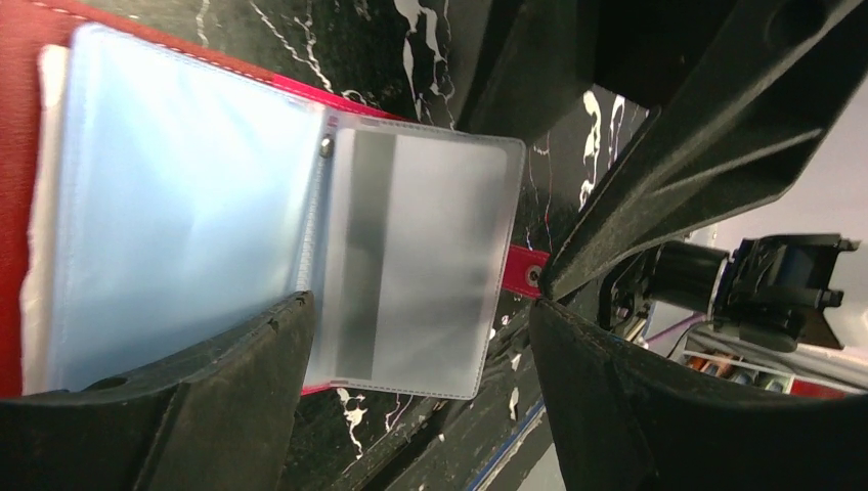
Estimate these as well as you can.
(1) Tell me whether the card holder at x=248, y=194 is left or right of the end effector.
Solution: For the card holder at x=248, y=194, it's left.
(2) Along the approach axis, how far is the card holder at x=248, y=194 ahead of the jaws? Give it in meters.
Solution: The card holder at x=248, y=194 is 0.008 meters ahead.
